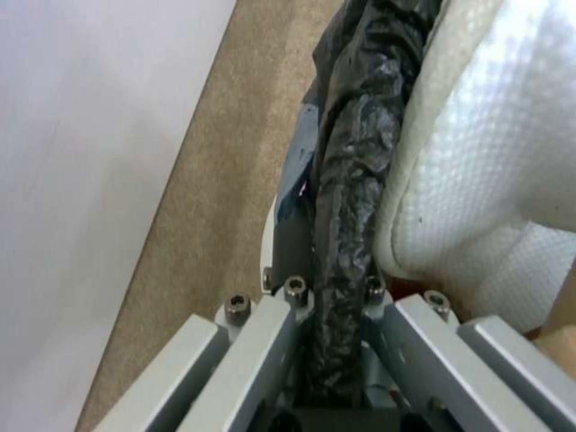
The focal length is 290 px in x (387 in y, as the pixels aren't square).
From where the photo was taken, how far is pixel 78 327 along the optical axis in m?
0.358

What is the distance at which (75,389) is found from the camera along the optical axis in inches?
14.72

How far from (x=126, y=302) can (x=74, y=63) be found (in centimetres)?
27.0

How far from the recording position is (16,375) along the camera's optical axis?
0.286 metres

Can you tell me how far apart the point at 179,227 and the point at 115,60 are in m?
0.216

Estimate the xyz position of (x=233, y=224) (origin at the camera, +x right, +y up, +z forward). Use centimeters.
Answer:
(-9.3, -1.2, 50.2)

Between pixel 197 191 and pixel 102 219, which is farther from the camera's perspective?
pixel 197 191

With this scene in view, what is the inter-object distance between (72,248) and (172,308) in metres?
0.160

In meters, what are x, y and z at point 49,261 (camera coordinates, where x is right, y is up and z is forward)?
(-0.243, -0.035, 0.299)

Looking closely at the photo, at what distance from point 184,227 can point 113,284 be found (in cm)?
12.5

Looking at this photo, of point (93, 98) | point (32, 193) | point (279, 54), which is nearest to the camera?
point (32, 193)

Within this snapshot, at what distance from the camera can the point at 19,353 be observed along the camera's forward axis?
28.5cm

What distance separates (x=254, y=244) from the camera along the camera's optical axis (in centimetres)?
49.3

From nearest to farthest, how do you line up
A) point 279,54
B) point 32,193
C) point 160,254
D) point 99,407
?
point 32,193 < point 99,407 < point 160,254 < point 279,54

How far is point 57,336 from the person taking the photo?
328 mm

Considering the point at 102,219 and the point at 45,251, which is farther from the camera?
the point at 102,219

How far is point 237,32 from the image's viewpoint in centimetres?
65.9

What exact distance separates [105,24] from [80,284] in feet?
0.734

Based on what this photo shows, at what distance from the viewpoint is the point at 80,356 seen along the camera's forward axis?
37.1 cm

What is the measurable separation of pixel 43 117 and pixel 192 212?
0.256 meters

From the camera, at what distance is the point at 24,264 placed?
10.73 inches

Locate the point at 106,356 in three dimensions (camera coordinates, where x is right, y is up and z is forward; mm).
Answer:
(-263, -154, 425)

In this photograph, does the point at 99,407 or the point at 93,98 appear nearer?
the point at 93,98
